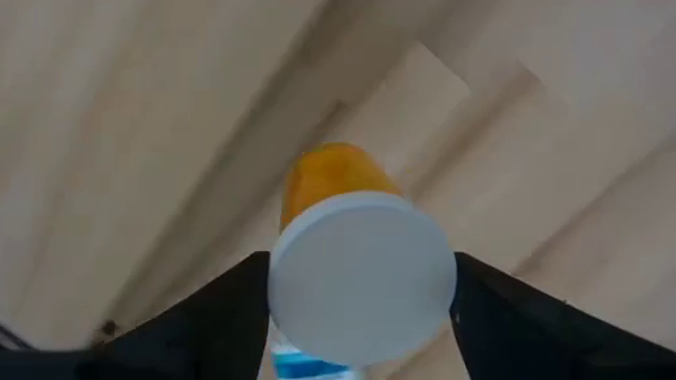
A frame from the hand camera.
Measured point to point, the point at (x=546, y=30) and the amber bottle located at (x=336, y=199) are 187 millimetres apart.
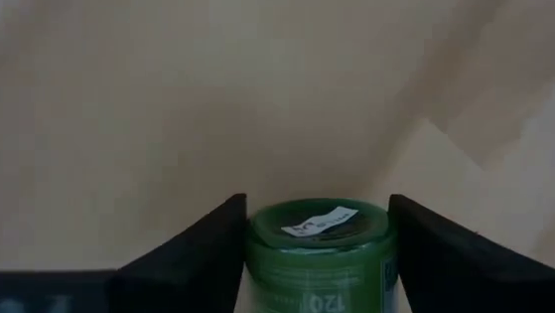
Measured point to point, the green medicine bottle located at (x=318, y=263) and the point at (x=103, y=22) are 106 millimetres apart.
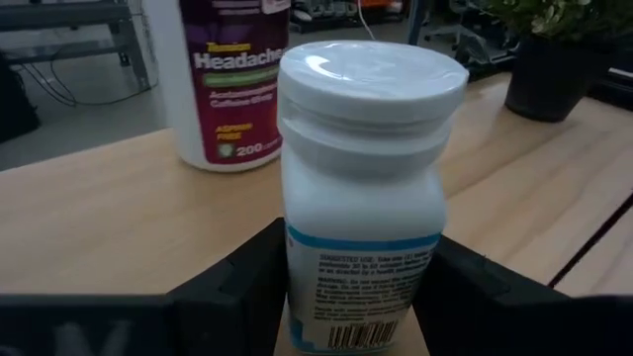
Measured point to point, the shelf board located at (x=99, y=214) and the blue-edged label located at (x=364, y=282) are 119 millimetres apart.
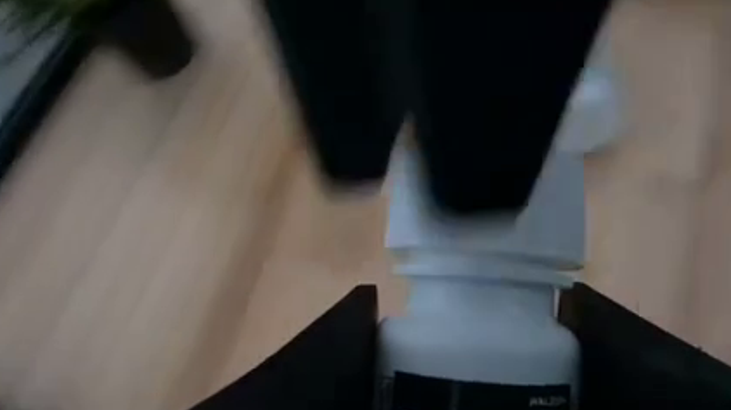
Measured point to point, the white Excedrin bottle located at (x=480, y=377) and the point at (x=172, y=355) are 336 millimetres apart.
